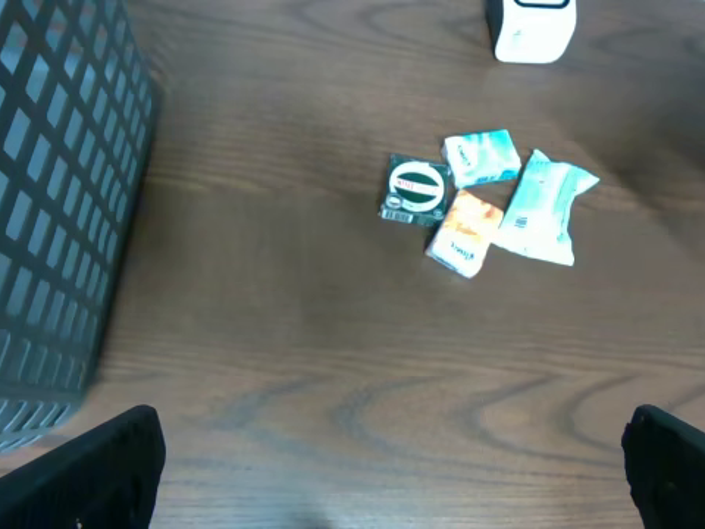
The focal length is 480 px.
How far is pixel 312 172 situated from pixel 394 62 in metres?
0.178

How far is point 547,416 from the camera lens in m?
0.430

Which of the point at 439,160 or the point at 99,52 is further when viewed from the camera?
the point at 439,160

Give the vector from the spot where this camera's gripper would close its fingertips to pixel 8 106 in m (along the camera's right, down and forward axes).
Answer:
(-0.176, -0.112, 0.152)

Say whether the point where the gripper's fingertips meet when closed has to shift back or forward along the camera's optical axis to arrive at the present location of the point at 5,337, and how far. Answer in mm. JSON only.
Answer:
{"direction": "forward", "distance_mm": 176}

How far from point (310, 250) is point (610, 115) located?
40.0 cm

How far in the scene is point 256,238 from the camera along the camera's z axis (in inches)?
18.60

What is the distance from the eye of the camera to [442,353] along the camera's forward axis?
0.445m

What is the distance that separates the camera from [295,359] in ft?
1.428

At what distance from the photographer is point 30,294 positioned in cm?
28.9

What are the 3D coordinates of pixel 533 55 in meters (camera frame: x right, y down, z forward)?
(0.219, -0.252, 0.557)

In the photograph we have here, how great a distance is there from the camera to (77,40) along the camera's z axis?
30.7 centimetres

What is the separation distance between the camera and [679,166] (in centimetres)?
53.6

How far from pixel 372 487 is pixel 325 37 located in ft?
1.592

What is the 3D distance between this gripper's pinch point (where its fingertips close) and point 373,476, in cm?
34.4

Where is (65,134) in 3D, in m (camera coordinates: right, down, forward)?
(-0.176, -0.080, 0.306)

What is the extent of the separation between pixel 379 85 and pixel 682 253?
0.387 m

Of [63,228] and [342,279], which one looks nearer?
[63,228]

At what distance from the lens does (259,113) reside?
52.1cm

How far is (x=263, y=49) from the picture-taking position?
55.1 centimetres

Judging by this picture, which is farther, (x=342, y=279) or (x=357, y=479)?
(x=342, y=279)

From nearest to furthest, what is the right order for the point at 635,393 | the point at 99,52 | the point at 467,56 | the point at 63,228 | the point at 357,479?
the point at 63,228 → the point at 99,52 → the point at 357,479 → the point at 635,393 → the point at 467,56

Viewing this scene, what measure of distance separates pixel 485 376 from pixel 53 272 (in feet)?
1.153

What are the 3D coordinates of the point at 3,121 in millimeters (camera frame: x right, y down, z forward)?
(-170, -70, 246)

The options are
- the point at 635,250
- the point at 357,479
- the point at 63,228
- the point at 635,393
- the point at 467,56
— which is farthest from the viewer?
the point at 467,56

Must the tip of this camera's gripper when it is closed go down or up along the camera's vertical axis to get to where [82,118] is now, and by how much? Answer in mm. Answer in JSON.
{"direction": "up", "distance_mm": 129}

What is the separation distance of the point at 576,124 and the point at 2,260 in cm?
55.6
